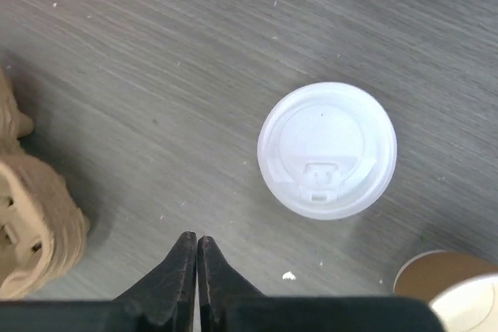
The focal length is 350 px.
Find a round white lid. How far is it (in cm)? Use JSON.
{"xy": [326, 150], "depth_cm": 25.3}
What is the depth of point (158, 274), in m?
0.10
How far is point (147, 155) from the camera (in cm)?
30.2
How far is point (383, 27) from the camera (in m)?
0.24
